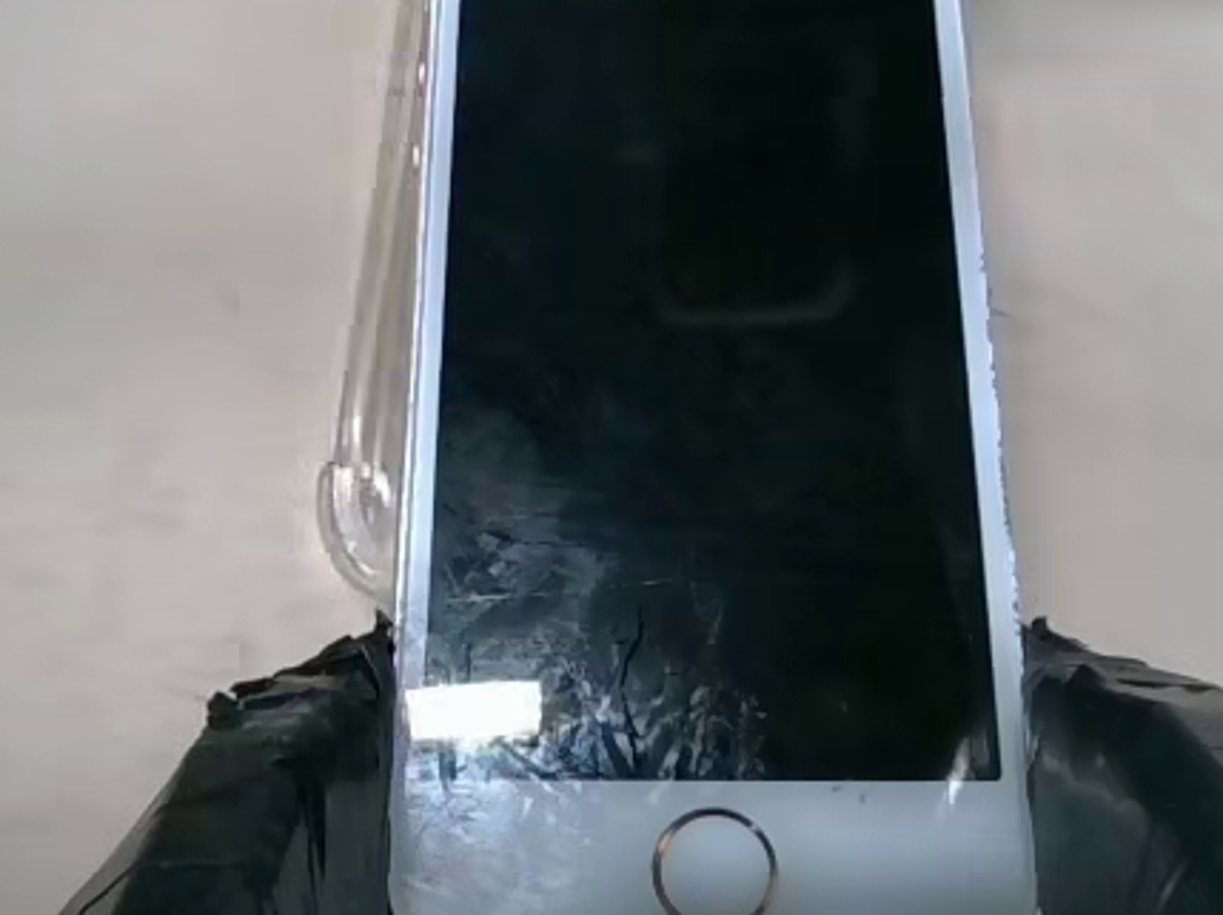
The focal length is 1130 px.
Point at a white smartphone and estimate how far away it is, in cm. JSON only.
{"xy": [708, 585], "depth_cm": 9.9}
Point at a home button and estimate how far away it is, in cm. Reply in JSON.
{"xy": [714, 856], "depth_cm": 9.2}
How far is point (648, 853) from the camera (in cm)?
9.3
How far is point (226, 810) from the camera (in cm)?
6.9
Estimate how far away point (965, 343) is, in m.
0.107
